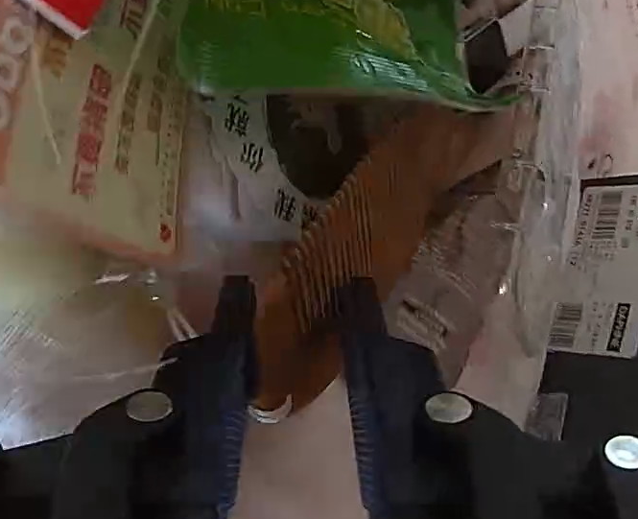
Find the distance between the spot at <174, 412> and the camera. 8.2 cm
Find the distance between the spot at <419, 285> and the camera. 14.5 cm
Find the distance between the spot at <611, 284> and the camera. 25.2 cm
